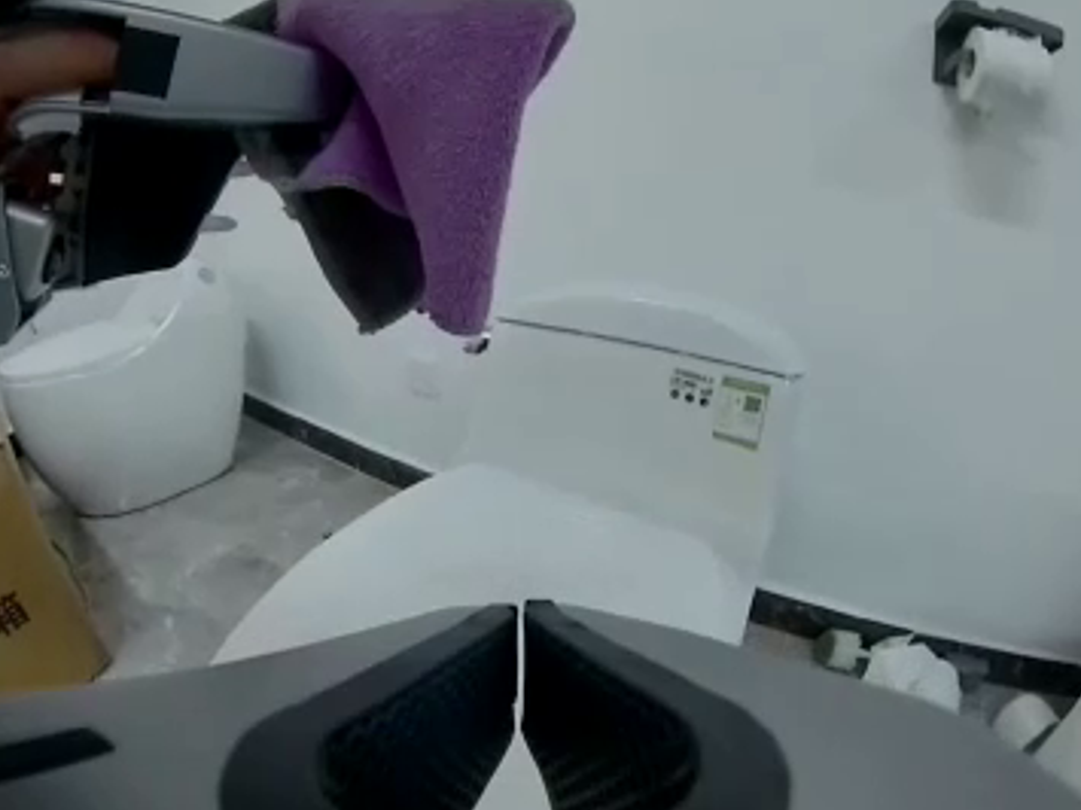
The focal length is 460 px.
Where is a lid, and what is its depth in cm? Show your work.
Location: (644, 318)
Edge pixels: (541, 298), (795, 348)
Span in the image = sqrt((795 - 541)^2 + (348 - 298)^2) = 259 px
True span ≈ 28.9 cm
Depth = focal length * true span / span in the image = 460 * 28.9 / 259 = 51.3 cm
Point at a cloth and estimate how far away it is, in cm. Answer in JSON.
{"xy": [473, 25], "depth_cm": 10.0}
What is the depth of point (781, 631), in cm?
79.8
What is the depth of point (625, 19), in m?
0.633
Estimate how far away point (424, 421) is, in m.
1.104
